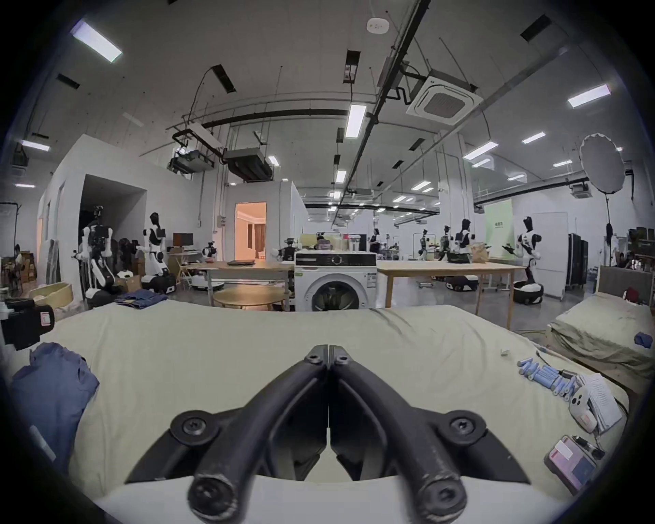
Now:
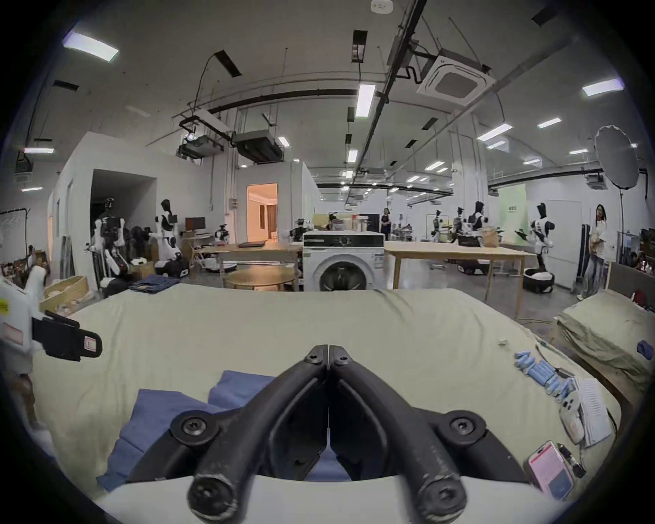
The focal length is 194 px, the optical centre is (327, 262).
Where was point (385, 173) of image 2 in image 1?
[372, 193]
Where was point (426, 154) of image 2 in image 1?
[412, 174]
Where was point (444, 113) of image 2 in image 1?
[431, 133]
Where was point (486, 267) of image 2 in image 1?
[475, 283]
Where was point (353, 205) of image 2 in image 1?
[340, 226]
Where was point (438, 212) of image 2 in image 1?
[425, 231]
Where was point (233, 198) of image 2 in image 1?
[221, 215]
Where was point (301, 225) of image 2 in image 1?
[290, 245]
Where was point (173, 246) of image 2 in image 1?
[160, 261]
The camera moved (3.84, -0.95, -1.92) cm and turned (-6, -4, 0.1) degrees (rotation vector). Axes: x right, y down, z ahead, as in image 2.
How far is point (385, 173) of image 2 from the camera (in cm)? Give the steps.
Match in image 1: (372, 193)
Lens distortion: too large to triangulate
Depth by eye ≈ 772.8 cm
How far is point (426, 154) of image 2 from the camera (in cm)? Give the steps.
Match in image 1: (412, 174)
Lens distortion: too large to triangulate
Depth by eye ≈ 689.0 cm
